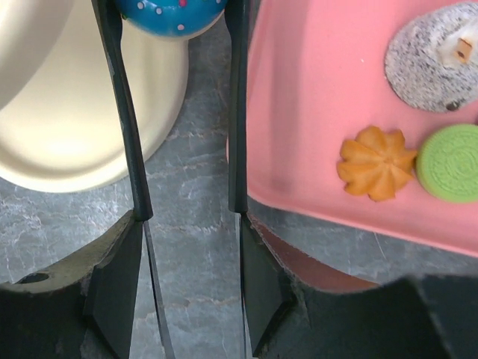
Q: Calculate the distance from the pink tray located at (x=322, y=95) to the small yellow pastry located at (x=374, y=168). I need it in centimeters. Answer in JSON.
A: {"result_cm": 5.3}
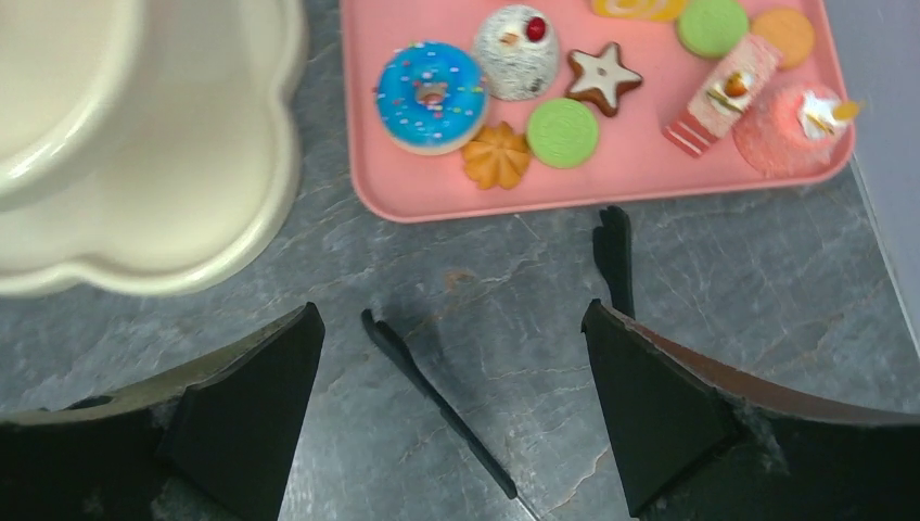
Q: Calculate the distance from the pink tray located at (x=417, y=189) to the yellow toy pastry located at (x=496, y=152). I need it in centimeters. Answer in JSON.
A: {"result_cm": 5.3}
